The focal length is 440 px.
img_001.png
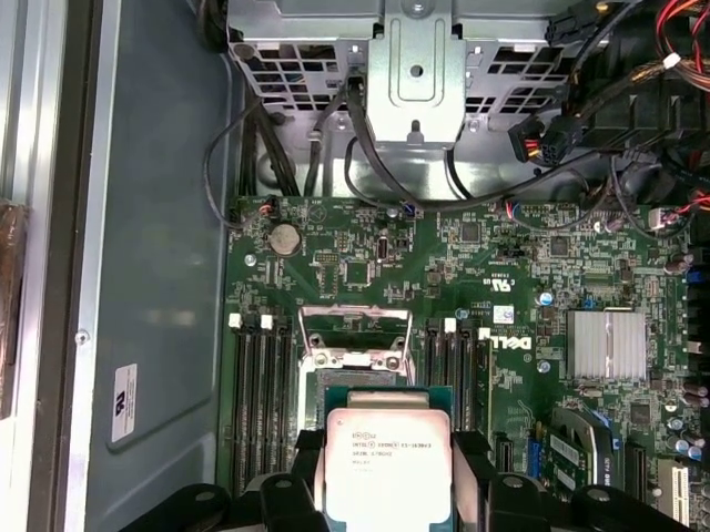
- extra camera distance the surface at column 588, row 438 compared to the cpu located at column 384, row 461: 7.2 cm
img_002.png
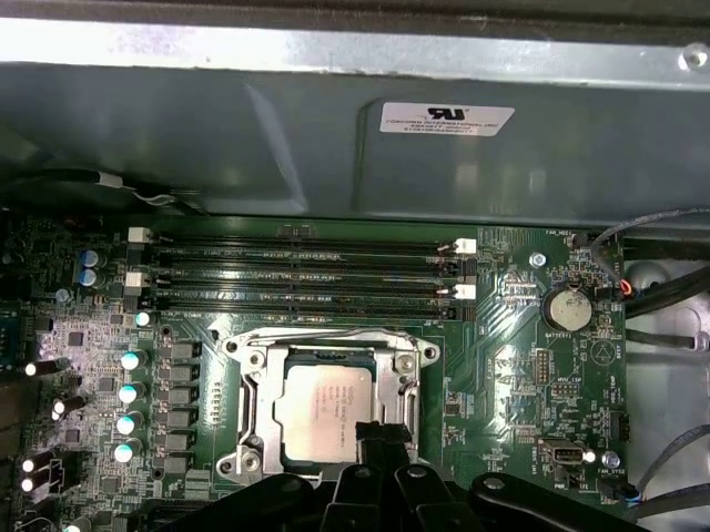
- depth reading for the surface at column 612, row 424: 20.7 cm
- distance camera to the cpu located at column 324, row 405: 19.9 cm
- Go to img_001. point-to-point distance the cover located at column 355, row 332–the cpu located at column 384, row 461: 14.6 cm
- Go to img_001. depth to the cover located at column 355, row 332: 28.9 cm
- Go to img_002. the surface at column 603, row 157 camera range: 12.6 cm
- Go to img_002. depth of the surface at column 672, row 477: 22.1 cm
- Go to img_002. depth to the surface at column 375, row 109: 10.2 cm
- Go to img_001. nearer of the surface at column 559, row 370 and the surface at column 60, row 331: the surface at column 60, row 331
